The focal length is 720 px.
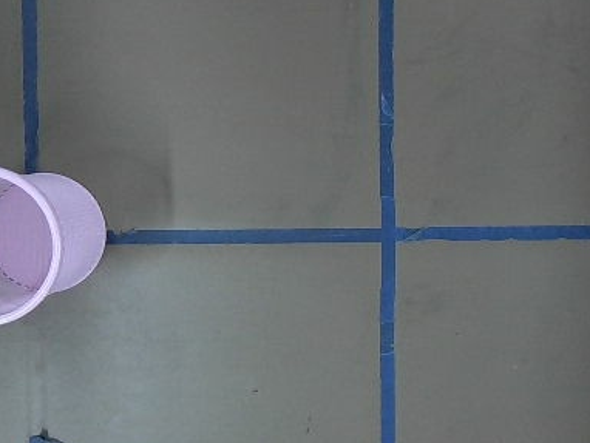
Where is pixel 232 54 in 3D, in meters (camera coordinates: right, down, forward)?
(-0.043, -0.115, 0.495)

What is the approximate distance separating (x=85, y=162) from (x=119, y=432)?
0.191 meters

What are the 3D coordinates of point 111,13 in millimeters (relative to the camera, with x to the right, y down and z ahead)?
(-124, -142, 496)

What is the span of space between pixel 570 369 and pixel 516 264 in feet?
0.280

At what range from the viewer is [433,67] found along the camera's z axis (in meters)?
0.491

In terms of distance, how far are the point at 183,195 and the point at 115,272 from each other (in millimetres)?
72

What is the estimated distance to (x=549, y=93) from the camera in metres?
0.490

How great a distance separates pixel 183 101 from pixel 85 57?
0.072 meters

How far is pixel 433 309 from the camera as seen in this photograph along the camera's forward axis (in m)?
0.503

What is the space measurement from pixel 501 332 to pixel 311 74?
225mm

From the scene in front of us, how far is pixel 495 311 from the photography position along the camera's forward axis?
1.646ft

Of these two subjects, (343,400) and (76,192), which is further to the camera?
(343,400)

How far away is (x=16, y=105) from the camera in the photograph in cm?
50.2

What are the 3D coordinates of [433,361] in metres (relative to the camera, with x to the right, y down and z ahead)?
(0.098, 0.100, 0.506)

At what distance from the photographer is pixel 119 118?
50.0 centimetres

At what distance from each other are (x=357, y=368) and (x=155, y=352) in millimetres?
142

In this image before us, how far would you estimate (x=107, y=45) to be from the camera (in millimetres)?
497

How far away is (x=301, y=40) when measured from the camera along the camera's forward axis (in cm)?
49.3

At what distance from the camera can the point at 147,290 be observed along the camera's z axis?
1.666 ft

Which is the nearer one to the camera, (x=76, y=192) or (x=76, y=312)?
(x=76, y=192)
